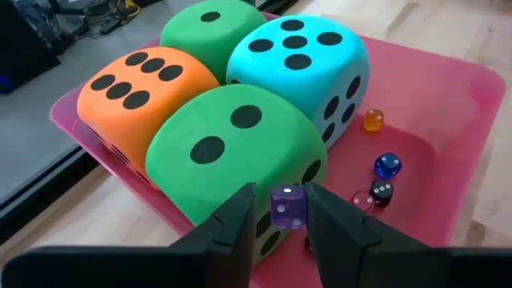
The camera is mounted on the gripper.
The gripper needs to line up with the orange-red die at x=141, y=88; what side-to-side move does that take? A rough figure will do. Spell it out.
left: eighty-five millimetres

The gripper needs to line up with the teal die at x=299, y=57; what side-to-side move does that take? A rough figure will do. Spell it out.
right: sixteen millimetres

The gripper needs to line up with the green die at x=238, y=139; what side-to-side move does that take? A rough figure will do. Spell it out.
left: twenty millimetres

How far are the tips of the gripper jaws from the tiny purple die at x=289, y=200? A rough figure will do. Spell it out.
eleven millimetres

